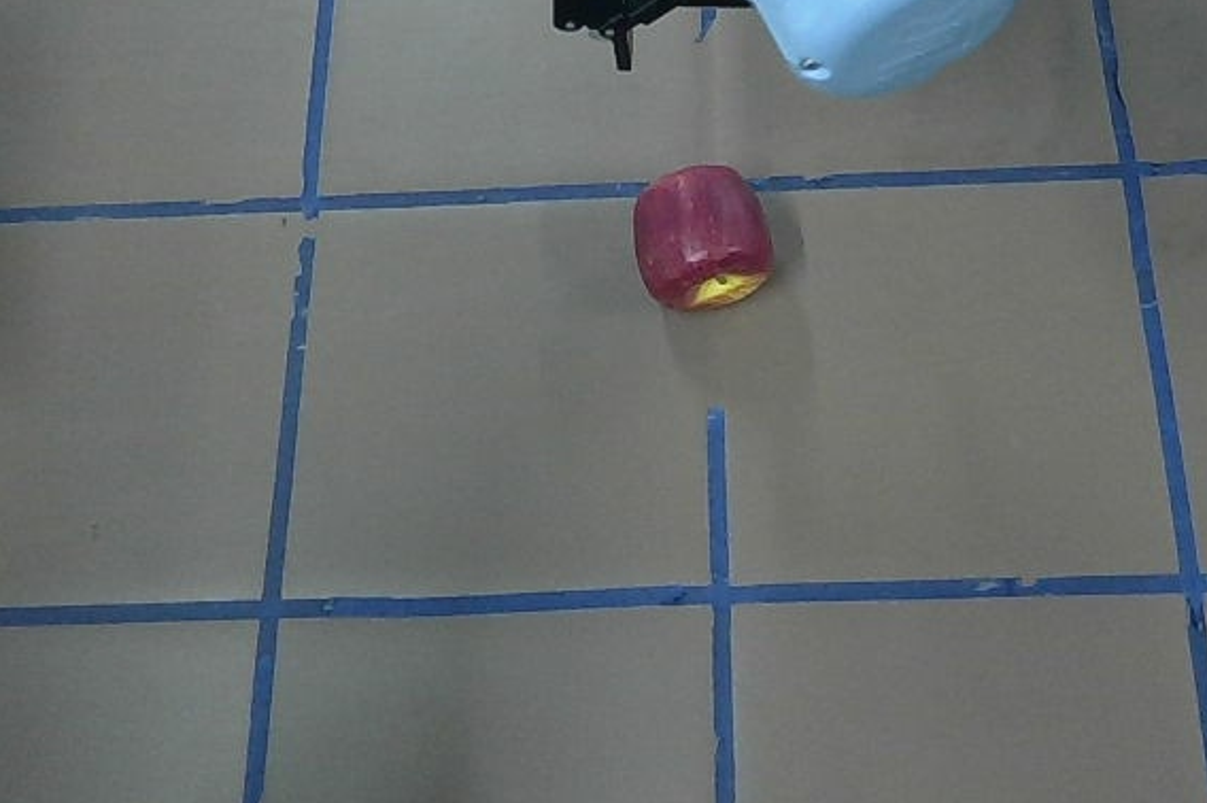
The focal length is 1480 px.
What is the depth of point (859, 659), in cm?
76.9
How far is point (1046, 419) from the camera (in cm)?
81.6
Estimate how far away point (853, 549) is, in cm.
79.4
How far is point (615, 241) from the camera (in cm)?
86.8
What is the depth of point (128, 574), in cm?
80.6
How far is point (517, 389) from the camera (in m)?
0.837
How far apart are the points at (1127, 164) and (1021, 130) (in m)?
0.065
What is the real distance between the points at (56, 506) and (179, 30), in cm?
30.7
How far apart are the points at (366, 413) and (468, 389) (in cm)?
5.9
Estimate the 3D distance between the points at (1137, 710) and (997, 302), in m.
0.227
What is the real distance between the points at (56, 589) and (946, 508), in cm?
48.3
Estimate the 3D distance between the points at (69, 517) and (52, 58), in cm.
30.0
